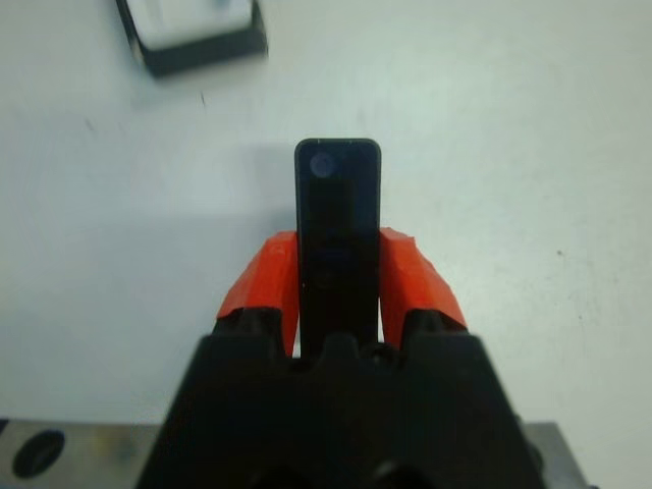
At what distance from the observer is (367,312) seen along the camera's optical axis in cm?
11.4

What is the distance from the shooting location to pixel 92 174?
12.9cm

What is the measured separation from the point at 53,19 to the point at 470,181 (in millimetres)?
194

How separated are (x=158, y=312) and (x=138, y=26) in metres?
0.11

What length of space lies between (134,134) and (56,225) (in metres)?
0.05

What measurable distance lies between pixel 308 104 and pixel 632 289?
197 millimetres

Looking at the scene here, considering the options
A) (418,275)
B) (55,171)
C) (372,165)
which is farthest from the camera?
(55,171)

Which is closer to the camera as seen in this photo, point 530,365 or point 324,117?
point 324,117

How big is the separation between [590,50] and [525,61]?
38 millimetres

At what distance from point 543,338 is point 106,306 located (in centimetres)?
21.6

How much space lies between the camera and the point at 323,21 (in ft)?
0.43

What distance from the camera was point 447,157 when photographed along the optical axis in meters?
0.15

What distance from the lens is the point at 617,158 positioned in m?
0.15

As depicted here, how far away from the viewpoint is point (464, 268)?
0.500 feet

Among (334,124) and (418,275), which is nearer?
(418,275)

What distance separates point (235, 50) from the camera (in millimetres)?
116

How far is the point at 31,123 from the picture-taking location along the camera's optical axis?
0.12 m

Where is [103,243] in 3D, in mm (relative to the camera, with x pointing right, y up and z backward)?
(-102, 9, -133)

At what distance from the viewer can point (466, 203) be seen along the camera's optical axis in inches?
5.88

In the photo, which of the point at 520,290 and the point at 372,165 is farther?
the point at 520,290

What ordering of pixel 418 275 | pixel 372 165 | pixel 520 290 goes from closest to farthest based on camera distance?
1. pixel 418 275
2. pixel 372 165
3. pixel 520 290

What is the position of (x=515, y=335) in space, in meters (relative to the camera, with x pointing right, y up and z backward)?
(0.095, -0.038, -0.159)

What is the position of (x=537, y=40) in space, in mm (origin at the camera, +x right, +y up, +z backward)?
(97, 108, -144)
